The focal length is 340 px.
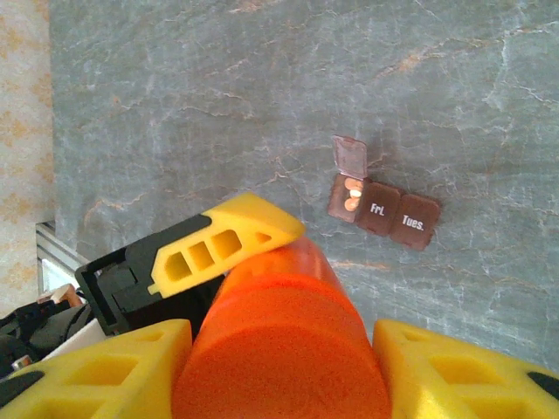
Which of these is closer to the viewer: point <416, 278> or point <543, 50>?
point <543, 50>

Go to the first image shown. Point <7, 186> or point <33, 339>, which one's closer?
point <33, 339>

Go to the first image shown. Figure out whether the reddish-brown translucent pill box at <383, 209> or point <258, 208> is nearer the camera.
point <258, 208>

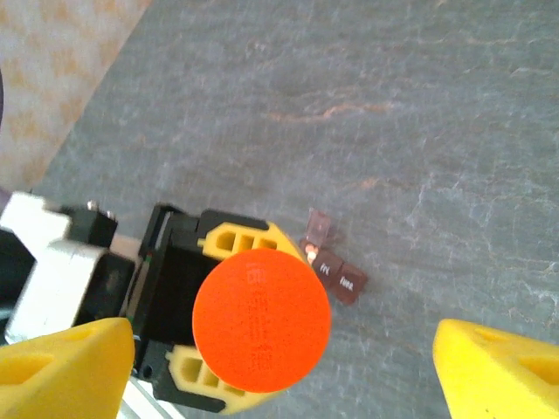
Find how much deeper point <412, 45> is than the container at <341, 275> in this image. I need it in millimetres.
approximately 65 mm

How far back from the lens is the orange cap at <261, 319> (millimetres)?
approximately 121 mm

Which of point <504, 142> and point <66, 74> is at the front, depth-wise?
point <504, 142>

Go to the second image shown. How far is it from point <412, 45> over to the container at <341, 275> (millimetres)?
approximately 305 mm

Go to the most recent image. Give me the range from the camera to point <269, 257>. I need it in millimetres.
approximately 128 mm

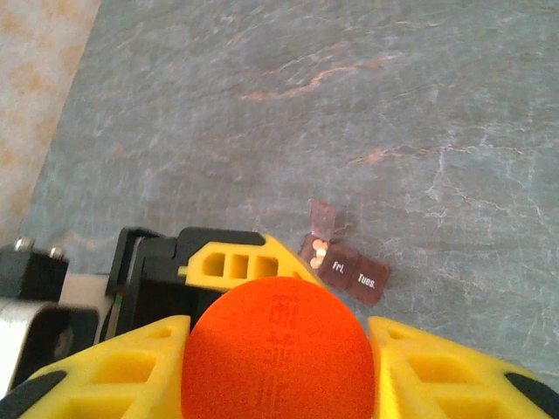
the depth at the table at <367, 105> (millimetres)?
approximately 350 mm

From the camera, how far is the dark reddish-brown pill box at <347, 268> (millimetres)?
approximately 311 mm

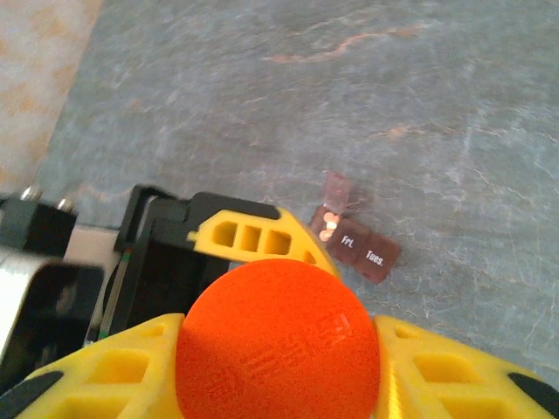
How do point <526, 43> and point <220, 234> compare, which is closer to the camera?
point <220, 234>

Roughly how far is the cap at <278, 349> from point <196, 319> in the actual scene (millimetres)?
approximately 19 mm

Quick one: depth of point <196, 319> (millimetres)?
approximately 76 mm

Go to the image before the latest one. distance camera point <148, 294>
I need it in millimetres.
approximately 154 mm

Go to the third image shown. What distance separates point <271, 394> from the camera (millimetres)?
approximately 74 mm

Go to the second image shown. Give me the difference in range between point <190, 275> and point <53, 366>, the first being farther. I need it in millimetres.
approximately 145 mm

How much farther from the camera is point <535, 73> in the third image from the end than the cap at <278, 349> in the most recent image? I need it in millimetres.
299 mm

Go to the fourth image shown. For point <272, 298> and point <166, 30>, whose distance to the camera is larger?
point <166, 30>

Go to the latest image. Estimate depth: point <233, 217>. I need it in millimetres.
approximately 146 mm

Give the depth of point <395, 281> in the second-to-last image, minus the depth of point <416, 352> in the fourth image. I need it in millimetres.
243 mm

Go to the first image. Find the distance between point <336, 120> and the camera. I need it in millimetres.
approximately 297 mm

